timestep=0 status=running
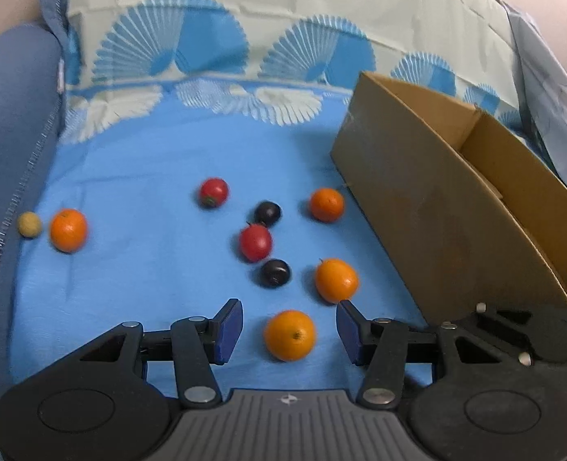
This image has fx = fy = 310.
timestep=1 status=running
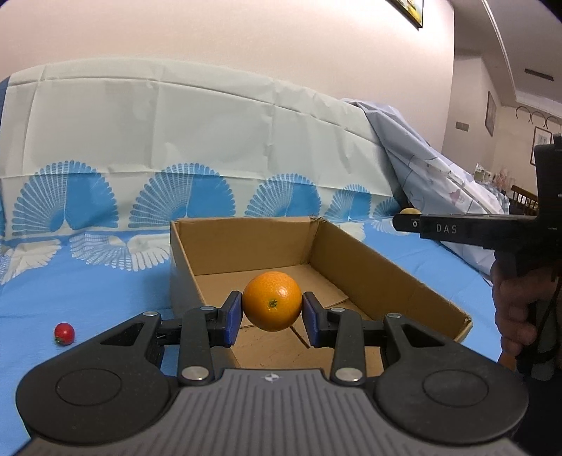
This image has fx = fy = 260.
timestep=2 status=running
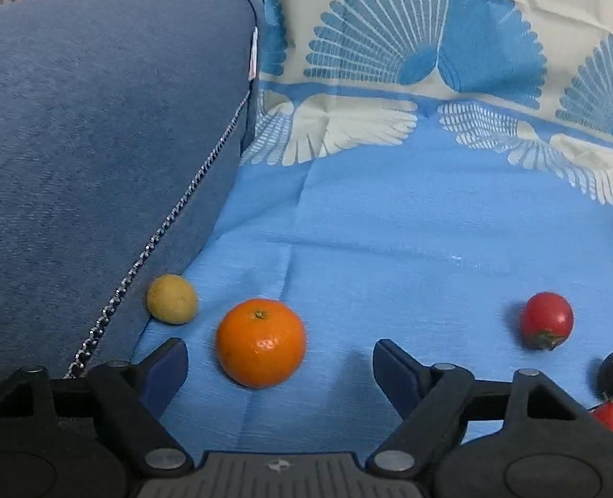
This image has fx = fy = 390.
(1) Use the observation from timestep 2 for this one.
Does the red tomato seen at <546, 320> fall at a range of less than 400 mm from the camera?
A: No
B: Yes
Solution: B
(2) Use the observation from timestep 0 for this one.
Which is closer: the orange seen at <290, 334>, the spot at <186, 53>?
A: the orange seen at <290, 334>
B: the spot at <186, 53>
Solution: A
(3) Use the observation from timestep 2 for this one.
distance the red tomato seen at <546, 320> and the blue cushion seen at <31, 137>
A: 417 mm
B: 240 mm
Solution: B
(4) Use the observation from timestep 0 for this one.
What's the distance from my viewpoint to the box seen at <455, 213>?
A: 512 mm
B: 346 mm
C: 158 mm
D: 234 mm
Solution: D
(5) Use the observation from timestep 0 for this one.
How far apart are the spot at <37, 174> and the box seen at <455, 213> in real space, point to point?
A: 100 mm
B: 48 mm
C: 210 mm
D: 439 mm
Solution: D
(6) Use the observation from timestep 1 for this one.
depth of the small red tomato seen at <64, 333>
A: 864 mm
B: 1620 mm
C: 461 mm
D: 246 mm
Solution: D
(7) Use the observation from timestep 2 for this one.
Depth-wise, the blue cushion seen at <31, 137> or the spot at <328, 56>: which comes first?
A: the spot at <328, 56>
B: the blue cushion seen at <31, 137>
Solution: B
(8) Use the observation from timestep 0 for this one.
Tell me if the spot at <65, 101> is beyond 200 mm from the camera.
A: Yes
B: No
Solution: A
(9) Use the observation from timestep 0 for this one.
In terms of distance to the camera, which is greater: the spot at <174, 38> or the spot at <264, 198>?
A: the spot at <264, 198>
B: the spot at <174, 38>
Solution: B
